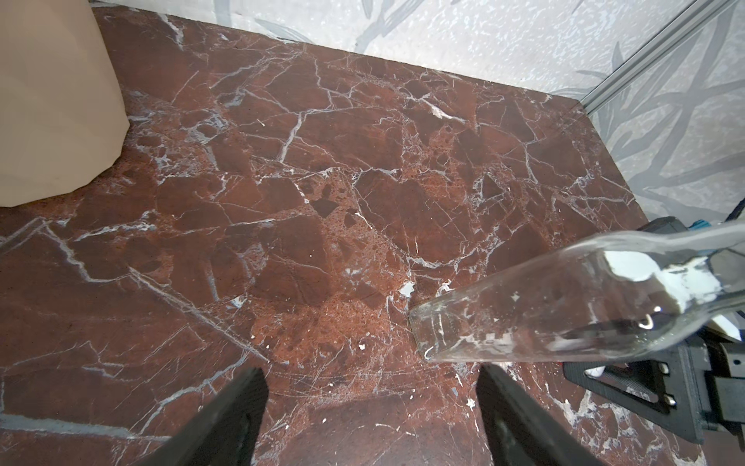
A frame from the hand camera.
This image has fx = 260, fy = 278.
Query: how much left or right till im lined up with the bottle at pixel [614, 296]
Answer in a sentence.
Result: For the fingers to line up with the bottle at pixel [614, 296], the hand should shift 115 millimetres right.
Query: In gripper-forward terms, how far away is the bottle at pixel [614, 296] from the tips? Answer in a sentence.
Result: Only counting the approach direction, the bottle at pixel [614, 296] is forward of the fingertip plane by 34 millimetres.
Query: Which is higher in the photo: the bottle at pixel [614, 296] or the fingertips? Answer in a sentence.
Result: In the photo, the bottle at pixel [614, 296] appears higher than the fingertips.
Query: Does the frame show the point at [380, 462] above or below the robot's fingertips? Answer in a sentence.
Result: The point at [380, 462] appears below the robot's fingertips in the frame.
